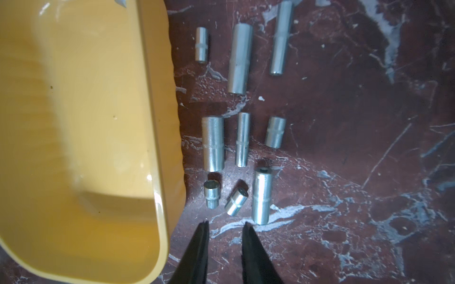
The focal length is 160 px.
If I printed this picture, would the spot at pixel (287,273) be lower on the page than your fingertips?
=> Yes.
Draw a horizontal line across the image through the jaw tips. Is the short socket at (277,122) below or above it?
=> The short socket at (277,122) appears above the jaw tips in the image.
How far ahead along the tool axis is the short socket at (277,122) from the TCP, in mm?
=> 64 mm in the pointing direction.
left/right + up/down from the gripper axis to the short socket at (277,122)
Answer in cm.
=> The gripper should go 4.4 cm to the right and 4.0 cm up.
